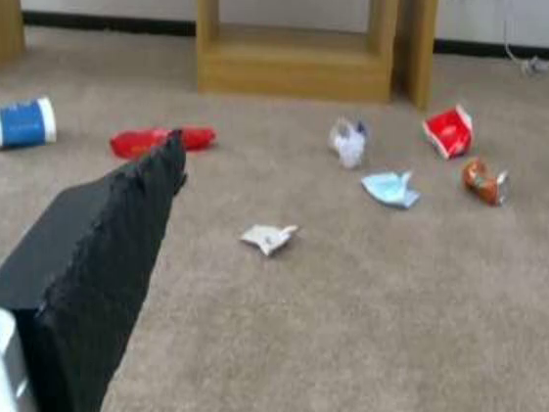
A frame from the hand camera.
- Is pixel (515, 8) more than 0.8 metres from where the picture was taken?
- yes
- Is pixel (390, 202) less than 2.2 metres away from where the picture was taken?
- yes
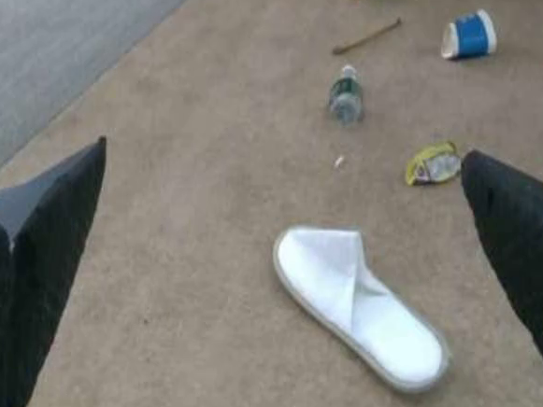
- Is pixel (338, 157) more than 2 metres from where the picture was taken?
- no
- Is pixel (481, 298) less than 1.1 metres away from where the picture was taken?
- yes
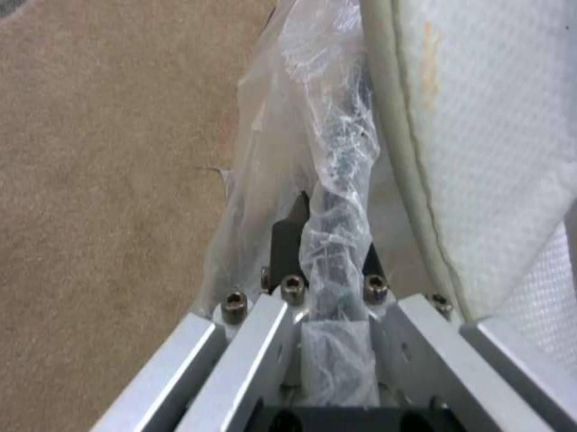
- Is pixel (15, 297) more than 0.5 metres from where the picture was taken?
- no
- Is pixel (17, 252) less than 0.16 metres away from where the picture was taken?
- no
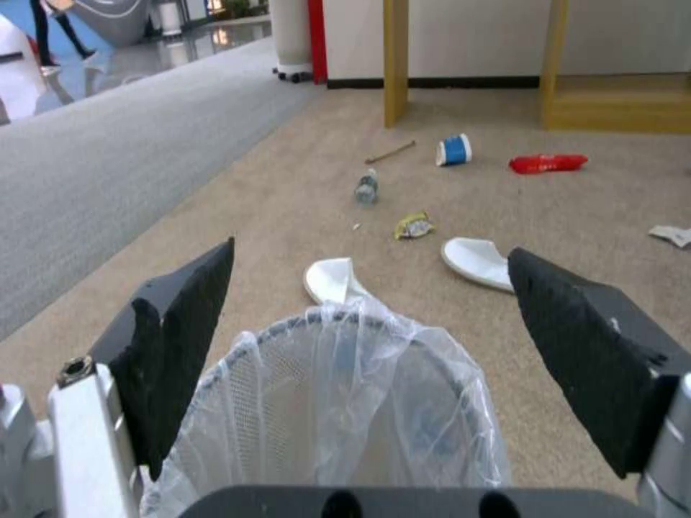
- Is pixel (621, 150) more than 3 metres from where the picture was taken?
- no
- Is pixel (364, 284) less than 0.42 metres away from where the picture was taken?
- no
